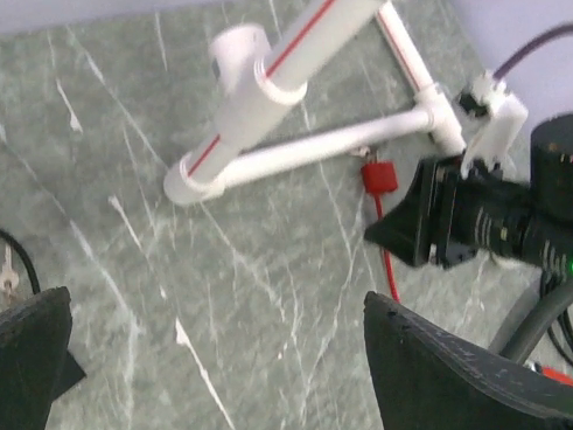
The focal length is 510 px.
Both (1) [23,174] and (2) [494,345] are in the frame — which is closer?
(1) [23,174]

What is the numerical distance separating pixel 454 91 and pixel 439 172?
33.3cm

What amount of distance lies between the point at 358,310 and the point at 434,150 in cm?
25.3

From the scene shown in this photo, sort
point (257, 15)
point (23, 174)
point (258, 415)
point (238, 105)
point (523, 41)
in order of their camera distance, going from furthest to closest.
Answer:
point (523, 41) > point (257, 15) > point (258, 415) > point (23, 174) > point (238, 105)

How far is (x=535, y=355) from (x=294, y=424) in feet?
1.139

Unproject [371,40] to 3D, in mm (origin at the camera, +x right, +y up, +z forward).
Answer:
(104, 217, 653)

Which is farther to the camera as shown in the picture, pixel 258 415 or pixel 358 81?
pixel 358 81

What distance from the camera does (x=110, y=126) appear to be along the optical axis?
422 mm

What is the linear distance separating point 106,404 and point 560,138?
35.9 centimetres

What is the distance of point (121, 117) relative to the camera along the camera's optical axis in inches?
16.96

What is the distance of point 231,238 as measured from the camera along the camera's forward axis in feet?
1.474

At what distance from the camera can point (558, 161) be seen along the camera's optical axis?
34.3 cm

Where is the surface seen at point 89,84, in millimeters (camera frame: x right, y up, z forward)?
(-170, 112, 425)

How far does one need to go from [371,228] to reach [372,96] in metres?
0.185

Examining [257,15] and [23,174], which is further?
[257,15]

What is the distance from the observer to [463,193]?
428 mm

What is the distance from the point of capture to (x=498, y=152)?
1.467ft

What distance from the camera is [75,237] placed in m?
0.374

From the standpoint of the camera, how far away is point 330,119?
1.861ft

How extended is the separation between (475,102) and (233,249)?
232 mm

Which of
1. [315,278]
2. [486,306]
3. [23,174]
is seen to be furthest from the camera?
[486,306]

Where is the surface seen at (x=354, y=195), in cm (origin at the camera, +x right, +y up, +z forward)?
(7.0, 2.0, 54.8)

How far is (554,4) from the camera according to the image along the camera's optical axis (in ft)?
2.432
